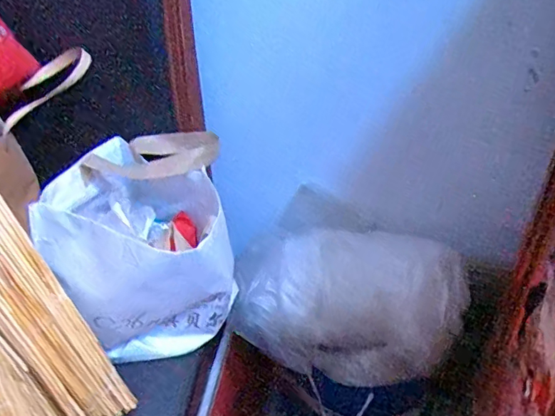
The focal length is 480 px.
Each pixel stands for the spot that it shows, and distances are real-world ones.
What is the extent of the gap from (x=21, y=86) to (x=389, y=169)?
545 millimetres

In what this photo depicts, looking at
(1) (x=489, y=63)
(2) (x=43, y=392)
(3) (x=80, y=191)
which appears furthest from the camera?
(1) (x=489, y=63)

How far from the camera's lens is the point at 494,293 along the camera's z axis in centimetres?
65.6

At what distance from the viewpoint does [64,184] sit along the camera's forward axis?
56.2 cm

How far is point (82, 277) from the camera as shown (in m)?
0.529

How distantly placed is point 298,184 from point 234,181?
4.19 inches

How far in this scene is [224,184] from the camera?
2.444 feet

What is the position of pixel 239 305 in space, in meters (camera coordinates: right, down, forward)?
(-0.056, 0.144, 0.717)

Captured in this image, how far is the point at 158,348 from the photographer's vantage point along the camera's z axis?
0.616m

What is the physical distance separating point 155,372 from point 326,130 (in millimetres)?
439

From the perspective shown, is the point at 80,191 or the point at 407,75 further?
the point at 407,75

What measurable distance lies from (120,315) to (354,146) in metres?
0.448

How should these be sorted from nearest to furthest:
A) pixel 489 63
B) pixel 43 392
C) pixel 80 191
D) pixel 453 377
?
1. pixel 43 392
2. pixel 80 191
3. pixel 453 377
4. pixel 489 63

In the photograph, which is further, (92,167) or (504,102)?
(504,102)

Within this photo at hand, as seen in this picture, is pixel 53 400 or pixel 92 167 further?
pixel 92 167

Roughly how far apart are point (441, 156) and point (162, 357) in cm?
52.1

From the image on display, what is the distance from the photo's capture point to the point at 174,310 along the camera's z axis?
1.910 feet

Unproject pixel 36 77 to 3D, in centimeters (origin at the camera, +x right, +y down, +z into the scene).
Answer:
(-30.1, -16.4, 60.6)

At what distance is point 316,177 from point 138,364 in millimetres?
391

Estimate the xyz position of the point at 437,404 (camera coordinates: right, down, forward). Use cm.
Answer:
(21.6, 26.7, 65.6)

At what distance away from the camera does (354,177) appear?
80.0 cm

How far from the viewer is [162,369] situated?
612mm

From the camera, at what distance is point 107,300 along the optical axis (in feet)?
1.752
